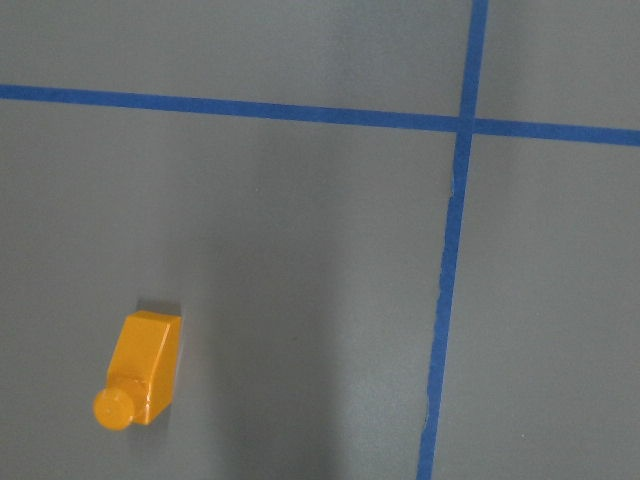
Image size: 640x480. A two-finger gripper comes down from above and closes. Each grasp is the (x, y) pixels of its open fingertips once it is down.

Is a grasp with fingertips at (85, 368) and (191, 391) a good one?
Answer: Yes

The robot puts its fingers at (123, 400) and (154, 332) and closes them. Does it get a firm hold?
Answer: No

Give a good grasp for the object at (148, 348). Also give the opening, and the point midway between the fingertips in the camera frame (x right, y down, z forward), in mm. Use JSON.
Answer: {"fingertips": [[101, 360], [177, 373]], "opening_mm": 53, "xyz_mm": [-121, 85, 307]}

